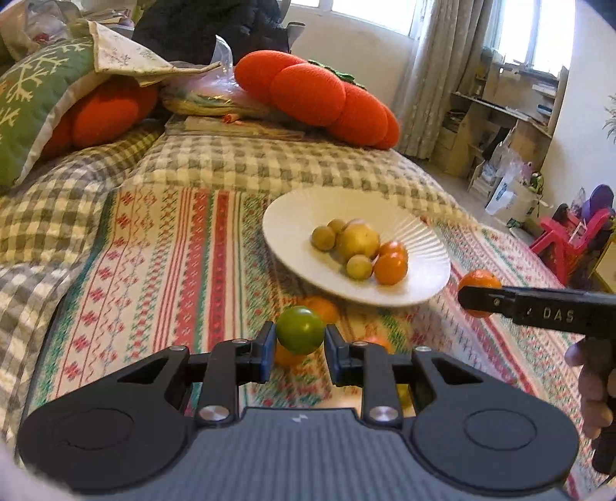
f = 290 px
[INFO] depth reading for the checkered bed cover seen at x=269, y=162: 37.9 cm.
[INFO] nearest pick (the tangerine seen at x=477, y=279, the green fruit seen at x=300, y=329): The green fruit.
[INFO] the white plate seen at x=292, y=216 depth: 33.6 cm.
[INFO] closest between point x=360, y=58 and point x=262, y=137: Point x=262, y=137.
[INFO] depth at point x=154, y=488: 3.5 cm.
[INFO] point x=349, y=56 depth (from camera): 179.0 cm.
